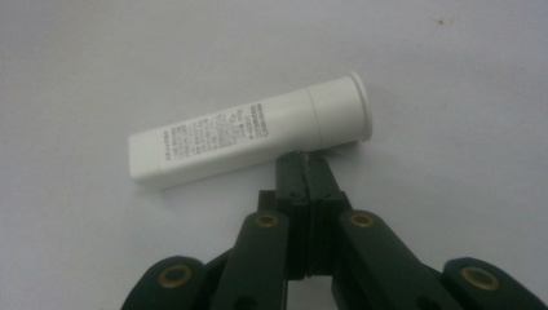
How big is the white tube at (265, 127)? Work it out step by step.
True span: about 9.0 cm
Edges: (130, 160), (366, 104)
Apparent span = sqrt((366 - 130)^2 + (160 - 104)^2) = 243 px
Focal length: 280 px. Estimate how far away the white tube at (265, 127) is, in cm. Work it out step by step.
Distance = focal length * true span / apparent span = 280 * 9.0 / 243 = 10.4 cm
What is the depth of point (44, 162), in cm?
13.3
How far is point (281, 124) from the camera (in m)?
0.101
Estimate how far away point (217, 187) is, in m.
0.120
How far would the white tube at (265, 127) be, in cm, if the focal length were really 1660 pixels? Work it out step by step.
Distance = focal length * true span / apparent span = 1660 * 9.0 / 243 = 61.5 cm
